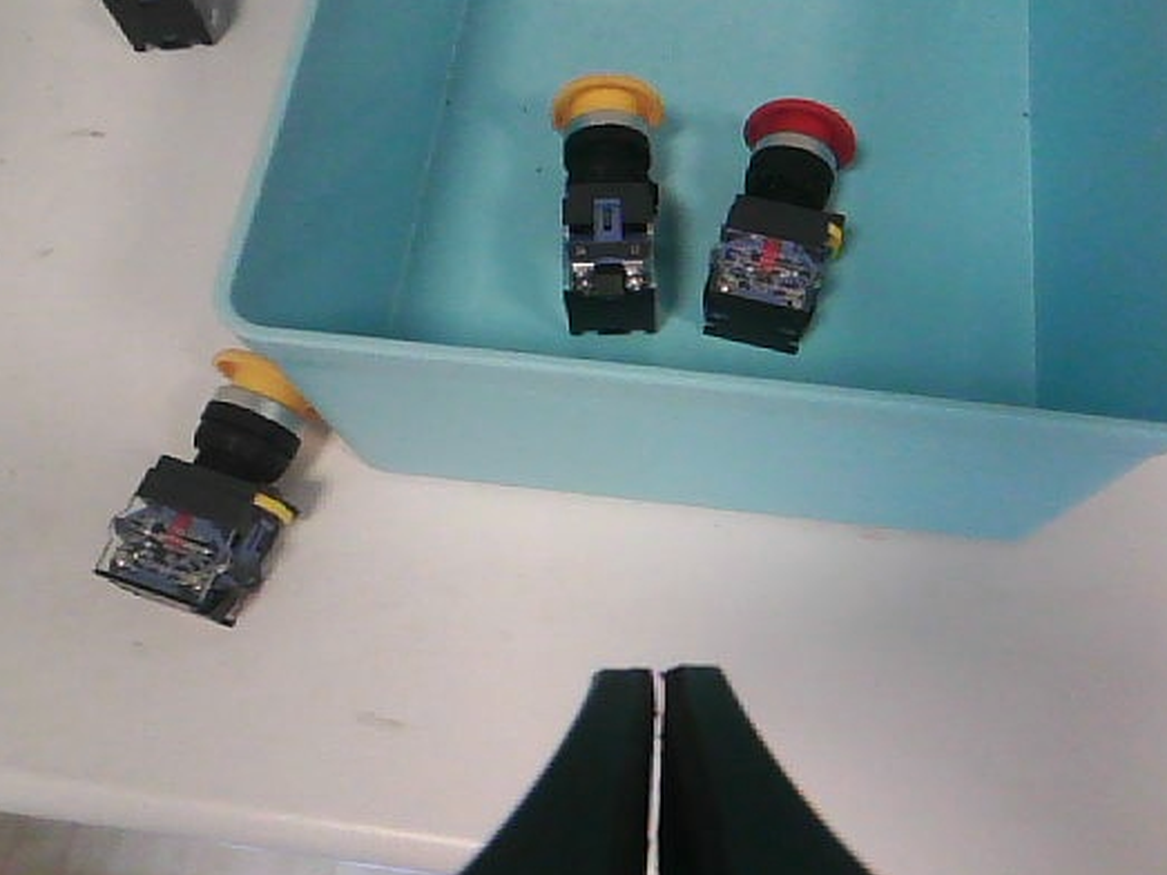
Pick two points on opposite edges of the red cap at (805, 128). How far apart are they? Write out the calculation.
Actual span: about 3.7 cm
Opposite edges: (751, 116), (855, 139)
Span in pixels = sqrt((855 - 751)^2 + (139 - 116)^2) = 107 px
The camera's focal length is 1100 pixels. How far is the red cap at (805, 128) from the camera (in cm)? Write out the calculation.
Distance from the camera = focal length * actual span / span in pixels = 1100 * 3.7 / 107 = 38.0 cm
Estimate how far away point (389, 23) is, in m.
0.35
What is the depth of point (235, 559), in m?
0.32
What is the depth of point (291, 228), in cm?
29.4
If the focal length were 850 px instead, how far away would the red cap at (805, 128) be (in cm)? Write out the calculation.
Distance from the camera = focal length * actual span / span in pixels = 850 * 3.7 / 107 = 29.4 cm
